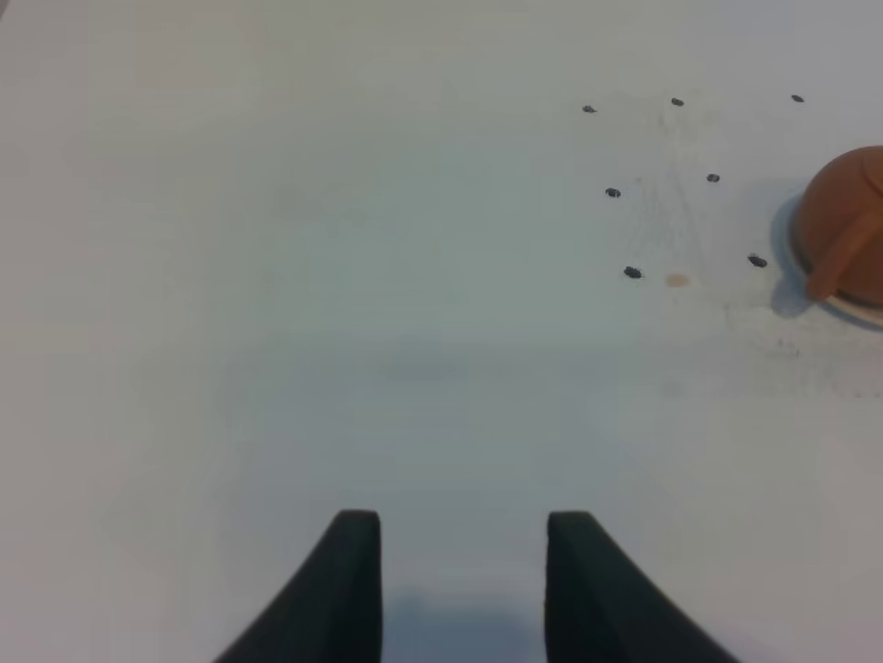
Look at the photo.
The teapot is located 14.4 inches from the end effector's fingertips.
